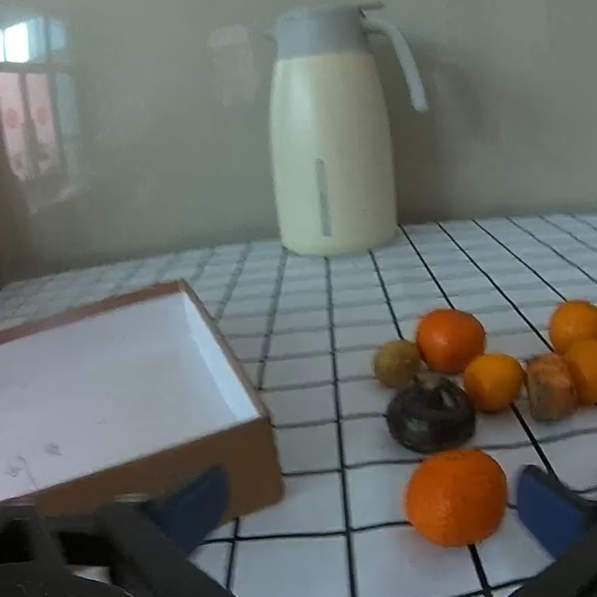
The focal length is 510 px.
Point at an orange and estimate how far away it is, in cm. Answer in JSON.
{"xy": [457, 498], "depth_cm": 17.4}
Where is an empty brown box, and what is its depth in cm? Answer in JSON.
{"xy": [36, 397], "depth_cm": 29.7}
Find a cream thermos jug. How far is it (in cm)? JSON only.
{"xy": [332, 141], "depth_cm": 47.3}
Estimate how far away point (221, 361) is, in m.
0.268
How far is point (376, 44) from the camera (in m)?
0.537
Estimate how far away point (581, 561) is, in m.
0.073
